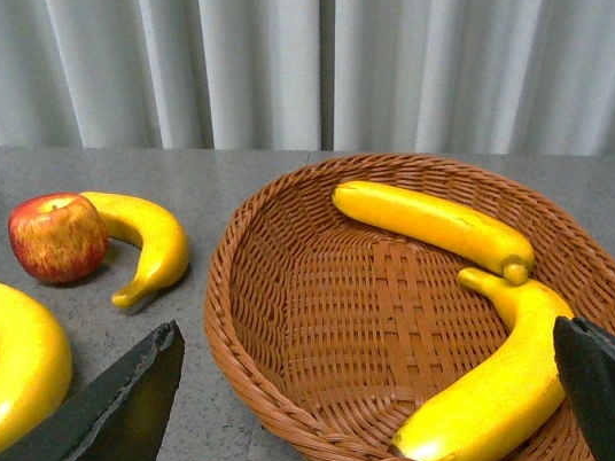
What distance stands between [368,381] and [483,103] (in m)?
0.495

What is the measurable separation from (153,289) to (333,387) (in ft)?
0.537

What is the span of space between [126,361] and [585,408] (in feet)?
0.291

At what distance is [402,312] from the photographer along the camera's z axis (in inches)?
13.08

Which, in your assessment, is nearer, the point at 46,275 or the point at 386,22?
the point at 46,275

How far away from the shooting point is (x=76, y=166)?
2.000 ft

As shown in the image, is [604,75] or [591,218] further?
[604,75]

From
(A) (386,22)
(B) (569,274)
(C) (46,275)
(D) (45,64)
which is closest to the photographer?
(B) (569,274)

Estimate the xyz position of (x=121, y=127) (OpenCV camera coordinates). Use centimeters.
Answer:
(-26.9, -14.8, 66.4)

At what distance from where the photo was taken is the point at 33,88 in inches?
25.23

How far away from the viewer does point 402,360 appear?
293mm

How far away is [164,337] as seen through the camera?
9.4cm

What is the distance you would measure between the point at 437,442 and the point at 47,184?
1.770 ft

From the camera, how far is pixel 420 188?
1.425 ft

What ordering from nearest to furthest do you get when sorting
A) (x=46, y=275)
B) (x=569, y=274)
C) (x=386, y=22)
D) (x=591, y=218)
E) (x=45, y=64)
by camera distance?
(x=569, y=274), (x=46, y=275), (x=591, y=218), (x=386, y=22), (x=45, y=64)

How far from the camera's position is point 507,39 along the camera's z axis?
58.2 centimetres

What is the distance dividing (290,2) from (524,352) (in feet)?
1.604

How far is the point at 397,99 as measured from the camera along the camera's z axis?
2.109 ft

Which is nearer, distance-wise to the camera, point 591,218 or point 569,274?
point 569,274

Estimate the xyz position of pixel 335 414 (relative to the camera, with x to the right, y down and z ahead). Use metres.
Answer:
(0.016, 0.105, 0.260)

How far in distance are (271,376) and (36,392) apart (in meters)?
0.127

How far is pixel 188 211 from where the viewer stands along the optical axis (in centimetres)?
49.3

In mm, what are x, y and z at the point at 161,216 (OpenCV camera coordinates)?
(-130, -13, 411)
